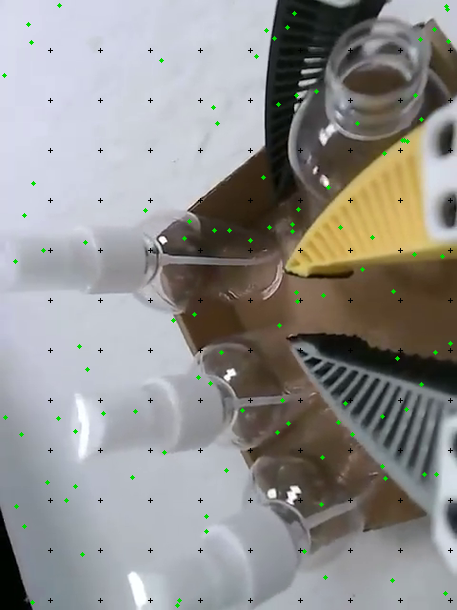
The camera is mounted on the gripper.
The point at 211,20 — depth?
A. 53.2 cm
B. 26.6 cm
B.
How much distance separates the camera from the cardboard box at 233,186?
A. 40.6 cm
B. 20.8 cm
B.
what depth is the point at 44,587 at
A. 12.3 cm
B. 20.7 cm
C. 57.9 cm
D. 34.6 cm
D.
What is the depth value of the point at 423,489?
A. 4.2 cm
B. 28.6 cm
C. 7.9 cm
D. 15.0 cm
C.
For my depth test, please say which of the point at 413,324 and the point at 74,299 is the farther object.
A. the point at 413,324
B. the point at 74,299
B.
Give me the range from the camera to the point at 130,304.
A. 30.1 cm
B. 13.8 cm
A.
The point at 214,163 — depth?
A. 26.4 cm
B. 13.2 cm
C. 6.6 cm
A.
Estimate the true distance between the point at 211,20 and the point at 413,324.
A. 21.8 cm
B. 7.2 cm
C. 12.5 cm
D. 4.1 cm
A.
